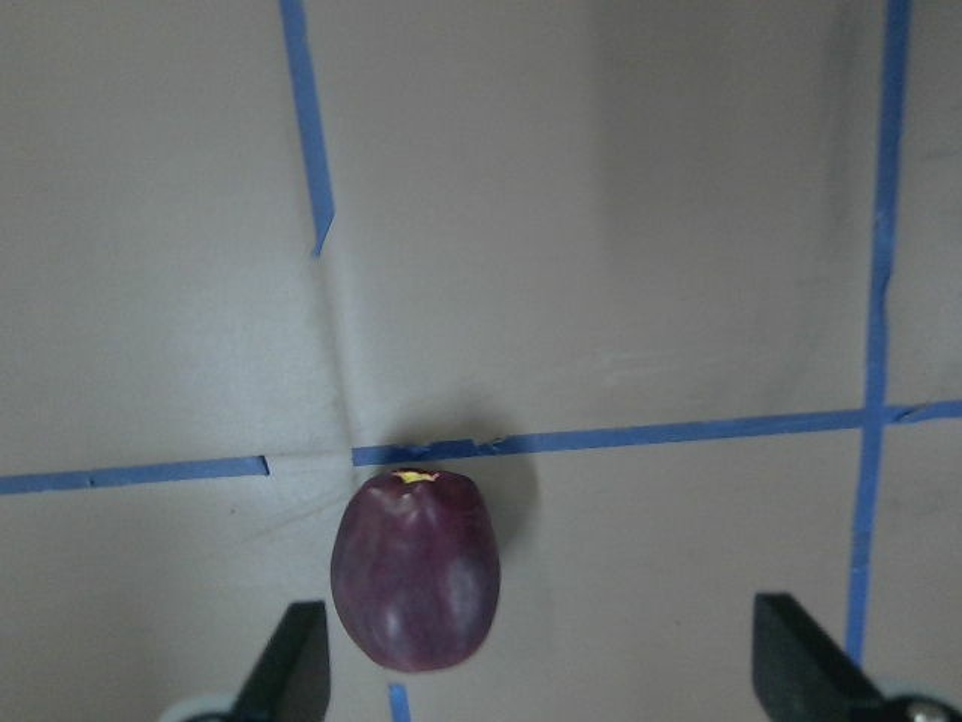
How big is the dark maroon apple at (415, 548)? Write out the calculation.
Actual size ≈ 8.4 cm
Endpoints: (415, 470), (415, 670)
Apparent size = 670 − 470 = 200 px
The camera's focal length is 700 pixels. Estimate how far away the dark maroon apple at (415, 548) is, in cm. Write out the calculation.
Distance = focal length × actual size / apparent size = 700 × 8.4 / 200 = 29.4 cm
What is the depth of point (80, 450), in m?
0.34
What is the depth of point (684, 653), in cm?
37.3
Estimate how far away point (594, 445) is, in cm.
33.7
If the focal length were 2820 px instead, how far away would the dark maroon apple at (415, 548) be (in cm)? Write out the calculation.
Distance = focal length × actual size / apparent size = 2820 × 8.4 / 200 = 118.4 cm
